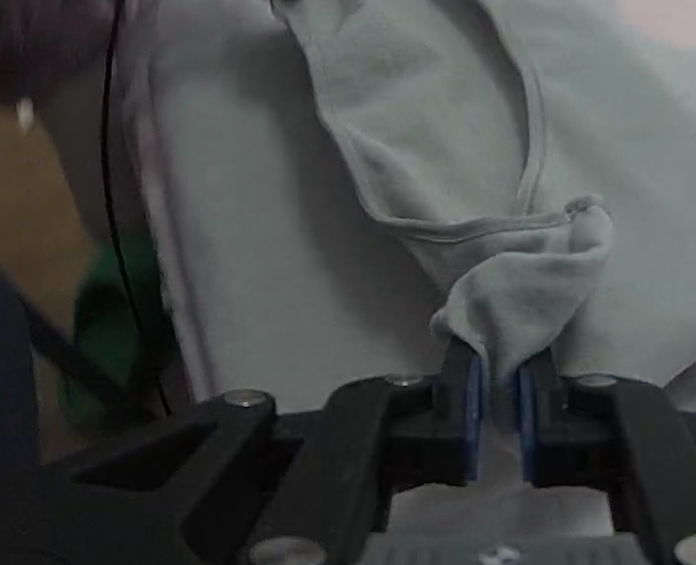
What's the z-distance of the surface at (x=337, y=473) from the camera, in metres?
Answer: Looks like 0.076 metres.
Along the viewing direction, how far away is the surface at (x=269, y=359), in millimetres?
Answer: It's 275 millimetres away.
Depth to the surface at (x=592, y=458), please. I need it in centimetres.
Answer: About 9.0 centimetres from the camera.
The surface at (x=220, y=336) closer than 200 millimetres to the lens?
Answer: no
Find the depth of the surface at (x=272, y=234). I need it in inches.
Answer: 11.9 inches, roughly.
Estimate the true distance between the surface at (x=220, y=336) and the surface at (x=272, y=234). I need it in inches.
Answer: I'd say 1.9 inches.
